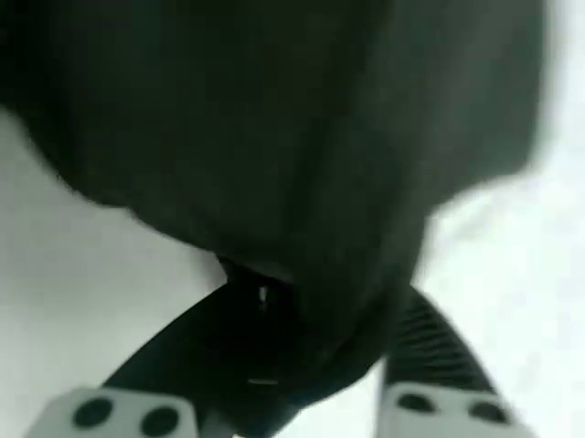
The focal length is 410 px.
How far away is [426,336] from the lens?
0.10 meters

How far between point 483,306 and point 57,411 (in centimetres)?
11.4

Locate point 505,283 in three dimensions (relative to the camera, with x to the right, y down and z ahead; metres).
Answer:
(0.064, 0.021, 0.123)

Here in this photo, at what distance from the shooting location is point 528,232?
11.5cm

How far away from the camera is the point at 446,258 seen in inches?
4.78

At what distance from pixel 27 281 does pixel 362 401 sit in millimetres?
120

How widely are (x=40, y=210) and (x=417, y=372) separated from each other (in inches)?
4.23

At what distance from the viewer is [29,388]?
0.15m

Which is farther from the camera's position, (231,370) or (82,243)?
(82,243)

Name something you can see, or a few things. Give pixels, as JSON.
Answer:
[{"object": "black shirt", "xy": [292, 137]}]

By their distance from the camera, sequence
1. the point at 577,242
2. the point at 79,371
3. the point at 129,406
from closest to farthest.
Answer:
the point at 129,406 → the point at 577,242 → the point at 79,371

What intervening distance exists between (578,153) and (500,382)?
81 millimetres

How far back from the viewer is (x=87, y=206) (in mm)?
118

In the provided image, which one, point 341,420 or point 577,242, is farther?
point 341,420

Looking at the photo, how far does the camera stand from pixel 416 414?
0.07 meters

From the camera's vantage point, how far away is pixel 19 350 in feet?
0.47

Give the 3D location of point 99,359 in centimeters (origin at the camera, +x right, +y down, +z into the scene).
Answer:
(-6.4, 5.0, 14.3)

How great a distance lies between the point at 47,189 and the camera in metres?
0.12
